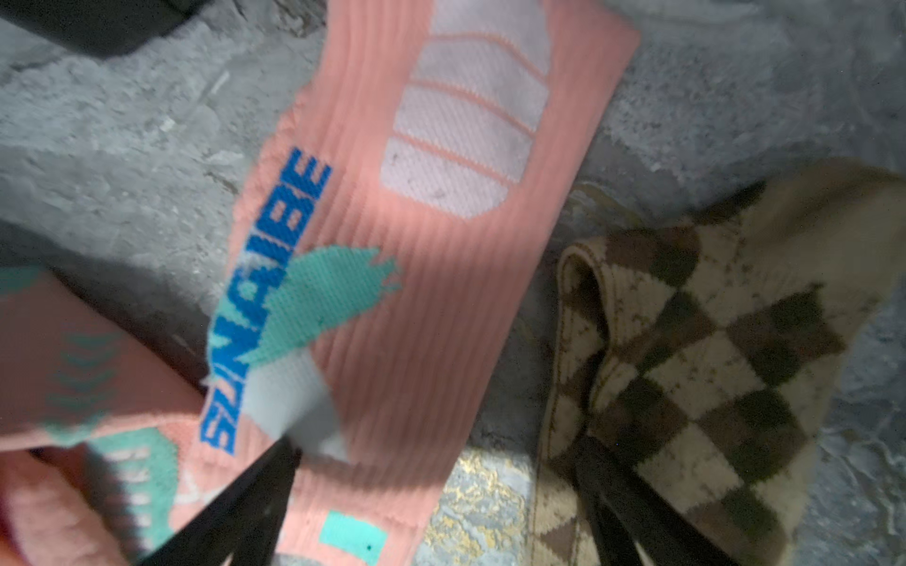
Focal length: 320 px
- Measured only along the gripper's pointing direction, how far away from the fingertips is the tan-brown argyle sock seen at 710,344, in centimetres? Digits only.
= 2
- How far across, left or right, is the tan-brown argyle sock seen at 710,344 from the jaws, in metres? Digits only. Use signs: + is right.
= +0.09
